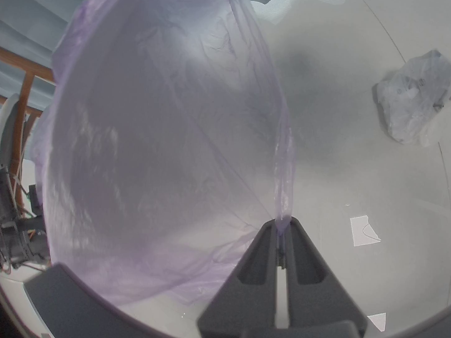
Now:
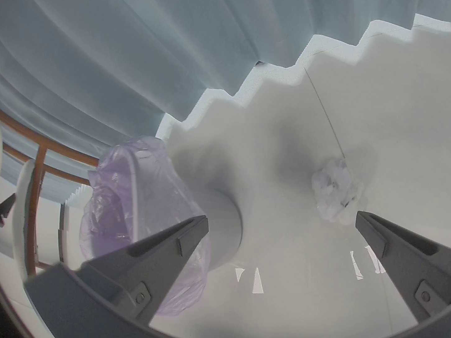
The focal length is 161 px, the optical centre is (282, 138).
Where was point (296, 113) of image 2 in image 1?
[347, 23]
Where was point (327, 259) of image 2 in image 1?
[395, 197]
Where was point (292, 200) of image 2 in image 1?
[350, 117]
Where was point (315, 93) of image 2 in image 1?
[367, 8]
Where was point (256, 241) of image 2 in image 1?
[298, 173]
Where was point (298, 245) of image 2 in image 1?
[359, 177]
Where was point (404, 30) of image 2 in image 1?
out of view
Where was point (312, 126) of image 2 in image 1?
[368, 36]
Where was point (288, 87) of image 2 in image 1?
[334, 0]
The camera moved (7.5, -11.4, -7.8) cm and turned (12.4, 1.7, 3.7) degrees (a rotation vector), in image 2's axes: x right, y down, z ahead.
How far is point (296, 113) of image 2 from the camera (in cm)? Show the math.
In image 1: (347, 23)
Lens distortion: too large to triangulate
Depth by eye ≈ 39.5 cm
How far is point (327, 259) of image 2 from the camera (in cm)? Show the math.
In image 1: (395, 197)
Lens distortion: too large to triangulate
Depth by eye ≈ 24.8 cm
